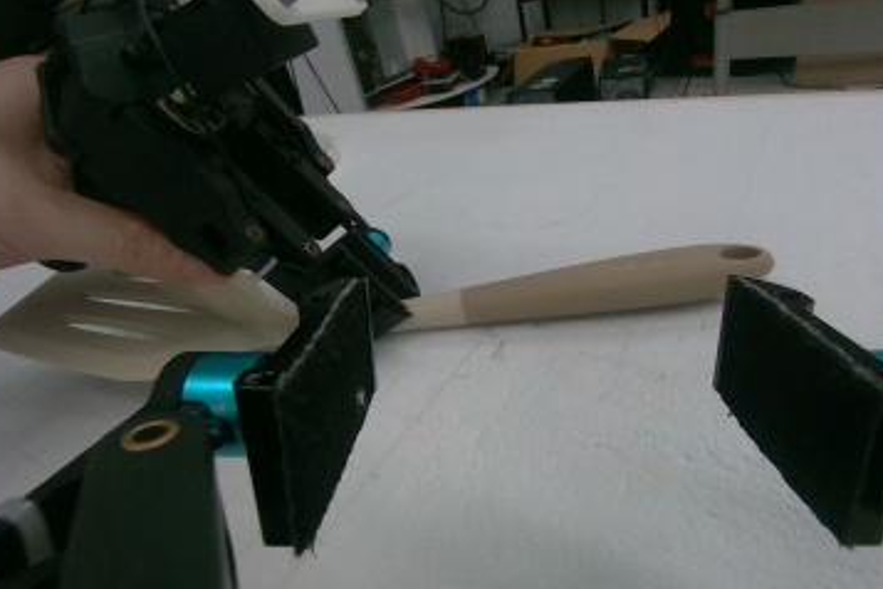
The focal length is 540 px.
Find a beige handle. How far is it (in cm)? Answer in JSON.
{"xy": [659, 278], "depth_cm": 19.8}
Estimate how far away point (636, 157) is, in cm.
33.2
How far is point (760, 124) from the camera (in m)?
0.334
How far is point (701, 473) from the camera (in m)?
0.145
